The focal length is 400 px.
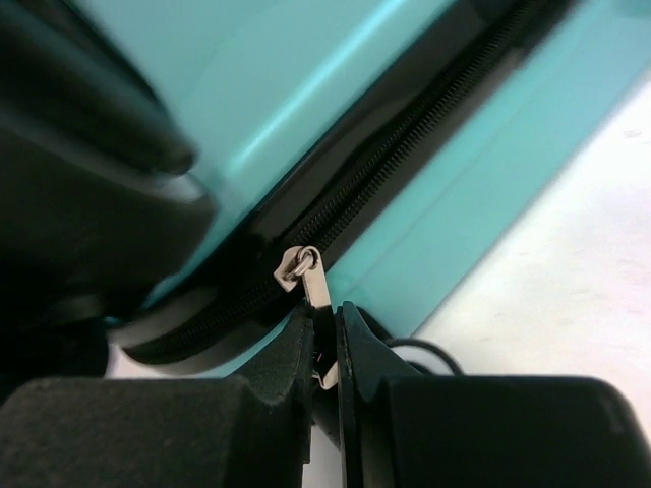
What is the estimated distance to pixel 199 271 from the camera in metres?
0.129

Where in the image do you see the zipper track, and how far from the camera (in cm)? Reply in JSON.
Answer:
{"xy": [407, 173], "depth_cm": 15.2}

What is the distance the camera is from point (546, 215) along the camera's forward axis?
0.731ft

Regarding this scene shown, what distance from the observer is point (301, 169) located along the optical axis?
134 millimetres

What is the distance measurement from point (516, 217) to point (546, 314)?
0.061 meters

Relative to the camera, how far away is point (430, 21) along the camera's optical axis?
0.146m

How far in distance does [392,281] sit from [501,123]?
94mm

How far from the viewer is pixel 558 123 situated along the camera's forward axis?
221 millimetres

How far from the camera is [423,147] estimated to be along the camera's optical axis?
15.3 cm

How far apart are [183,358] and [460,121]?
0.138m

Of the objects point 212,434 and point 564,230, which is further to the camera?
point 564,230

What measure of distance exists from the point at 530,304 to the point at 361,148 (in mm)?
124

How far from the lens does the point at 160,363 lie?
13.6cm

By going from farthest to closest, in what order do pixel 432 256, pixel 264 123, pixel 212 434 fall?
1. pixel 432 256
2. pixel 264 123
3. pixel 212 434

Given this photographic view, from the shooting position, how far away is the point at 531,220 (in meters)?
0.226

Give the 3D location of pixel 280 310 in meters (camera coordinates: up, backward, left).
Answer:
(-0.022, -0.140, 0.018)

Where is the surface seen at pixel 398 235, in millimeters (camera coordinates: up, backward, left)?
(5, -181, -31)

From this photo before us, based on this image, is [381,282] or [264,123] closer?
[264,123]
